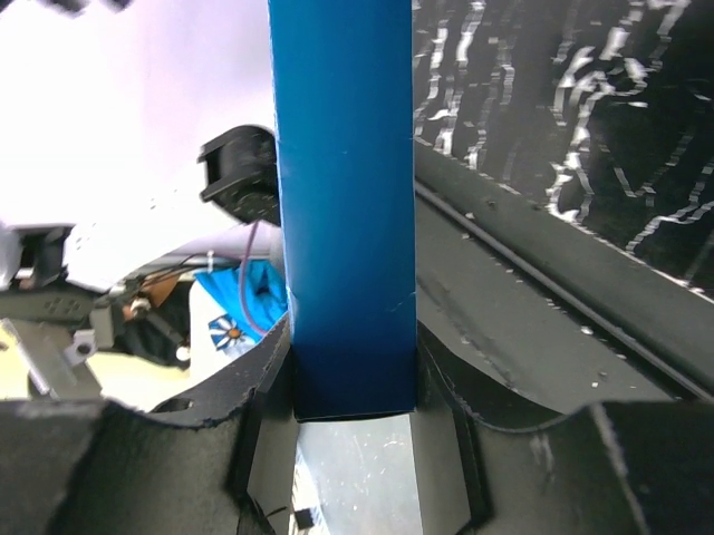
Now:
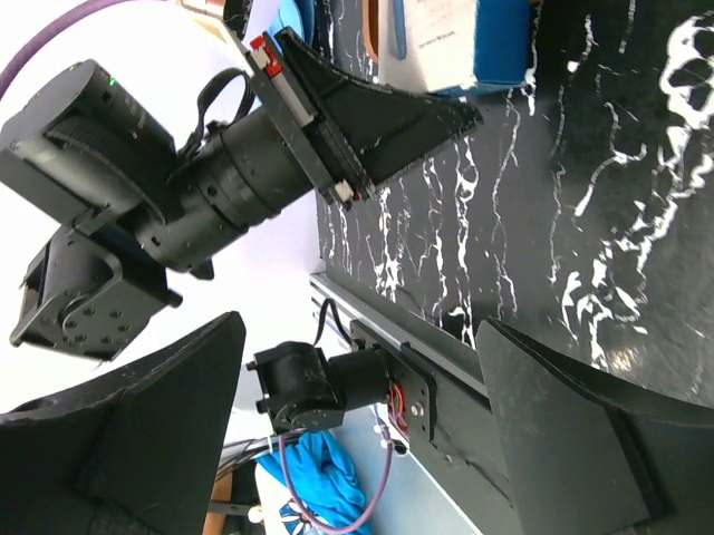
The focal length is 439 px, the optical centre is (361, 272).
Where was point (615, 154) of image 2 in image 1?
out of view
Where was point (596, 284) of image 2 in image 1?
[607, 58]
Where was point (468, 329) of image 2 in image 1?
[446, 133]
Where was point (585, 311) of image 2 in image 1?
[583, 92]
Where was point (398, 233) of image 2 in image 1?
hidden
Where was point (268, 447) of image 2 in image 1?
[207, 265]
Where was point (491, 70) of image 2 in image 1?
out of view
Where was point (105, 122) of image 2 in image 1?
out of view
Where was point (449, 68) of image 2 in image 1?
out of view
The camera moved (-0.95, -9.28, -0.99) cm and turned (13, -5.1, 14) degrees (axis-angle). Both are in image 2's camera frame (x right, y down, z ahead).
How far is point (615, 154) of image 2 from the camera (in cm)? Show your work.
In image 1: out of view, so can't triangulate
Depth by eye: about 21.5 cm
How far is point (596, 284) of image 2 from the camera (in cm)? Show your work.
In image 1: (607, 58)
Lens distortion: small
Corrected for the turn = (607, 58) rotated by (-13, 5.1, -14) degrees = (588, 110)
Shift in y = 110 - 284 = -174 px
Pixels from centre = 110 - 272 = -162 px
Depth = (focal length * move down - pixels from centre * move ahead) / shift = (439 * (-9.28) - (-162) * (-0.99)) / (-174) = (-4073.92 - 160.38) / (-174) = -4234.3 / (-174) = 24.3 cm
